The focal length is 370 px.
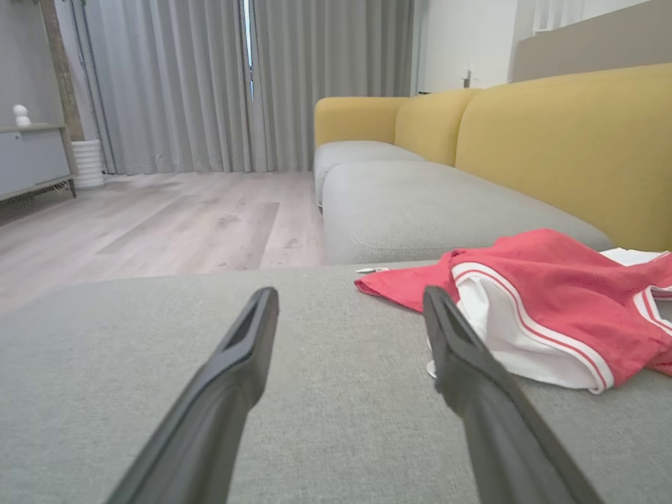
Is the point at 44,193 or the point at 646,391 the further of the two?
the point at 44,193

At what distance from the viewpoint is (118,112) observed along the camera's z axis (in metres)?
3.473

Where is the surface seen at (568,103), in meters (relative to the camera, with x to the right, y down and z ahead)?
(0.602, -0.385, 0.929)

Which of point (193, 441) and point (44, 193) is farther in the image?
point (44, 193)

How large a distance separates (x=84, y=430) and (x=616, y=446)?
0.331 m

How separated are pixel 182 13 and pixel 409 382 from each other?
395.2cm

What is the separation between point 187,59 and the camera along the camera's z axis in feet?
11.070

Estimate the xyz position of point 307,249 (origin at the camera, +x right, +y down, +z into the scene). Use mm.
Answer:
(-123, -11, 1624)

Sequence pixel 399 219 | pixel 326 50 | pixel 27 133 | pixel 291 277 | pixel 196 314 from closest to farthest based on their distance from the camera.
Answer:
pixel 196 314 → pixel 291 277 → pixel 399 219 → pixel 27 133 → pixel 326 50

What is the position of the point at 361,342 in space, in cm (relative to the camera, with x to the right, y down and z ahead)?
(2.2, 7.6, 30.2)

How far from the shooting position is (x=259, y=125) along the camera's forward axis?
141.47 inches

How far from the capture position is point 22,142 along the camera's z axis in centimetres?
214.2

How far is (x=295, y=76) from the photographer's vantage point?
3.465 metres

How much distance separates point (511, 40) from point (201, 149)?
2.876m

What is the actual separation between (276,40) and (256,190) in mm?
1513

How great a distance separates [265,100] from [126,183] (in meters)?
1.451

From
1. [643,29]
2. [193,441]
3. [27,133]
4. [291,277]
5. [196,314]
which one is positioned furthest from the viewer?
[27,133]

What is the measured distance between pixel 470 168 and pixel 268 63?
103.37 inches

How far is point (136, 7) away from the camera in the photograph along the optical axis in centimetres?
321.3

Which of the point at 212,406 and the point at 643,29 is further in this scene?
the point at 643,29

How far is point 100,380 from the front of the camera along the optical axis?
0.273 m

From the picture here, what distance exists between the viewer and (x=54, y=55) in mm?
2691

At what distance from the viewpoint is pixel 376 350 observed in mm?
292
